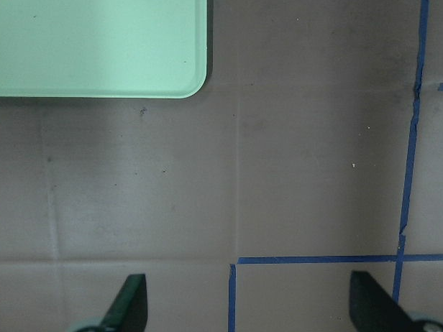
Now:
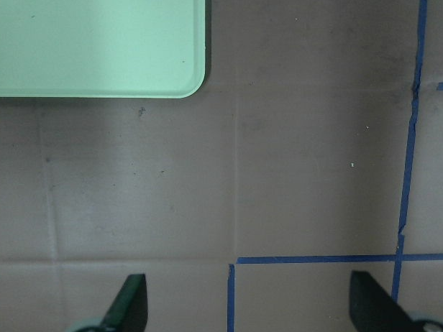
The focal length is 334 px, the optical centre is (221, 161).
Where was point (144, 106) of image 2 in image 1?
[145, 106]
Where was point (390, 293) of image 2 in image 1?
[390, 293]
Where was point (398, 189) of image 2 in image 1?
[399, 189]
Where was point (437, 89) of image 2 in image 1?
[438, 89]
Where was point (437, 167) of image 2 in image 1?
[438, 168]
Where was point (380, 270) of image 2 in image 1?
[380, 270]
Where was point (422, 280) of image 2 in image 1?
[423, 281]
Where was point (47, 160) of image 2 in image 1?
[49, 160]
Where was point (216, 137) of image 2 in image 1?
[218, 137]
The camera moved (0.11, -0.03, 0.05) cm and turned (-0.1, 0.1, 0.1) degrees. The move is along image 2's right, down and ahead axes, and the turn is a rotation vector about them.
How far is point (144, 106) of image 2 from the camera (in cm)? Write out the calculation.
Match in image 1: (145, 106)
Lens distortion: small
Without the rotation = (145, 106) rotated by (0.1, -0.1, -0.1) degrees = (144, 106)
Shift in x = 144 - 144 = 0 px, too small to triangulate
Estimated depth ≈ 42.2 cm
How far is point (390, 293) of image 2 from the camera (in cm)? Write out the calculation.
Match in image 1: (390, 293)
Lens distortion: small
Without the rotation = (390, 293) rotated by (0.1, -0.1, -0.1) degrees = (389, 292)
Shift in x = 389 - 390 = -1 px, too small to triangulate
Estimated depth ≈ 48.3 cm
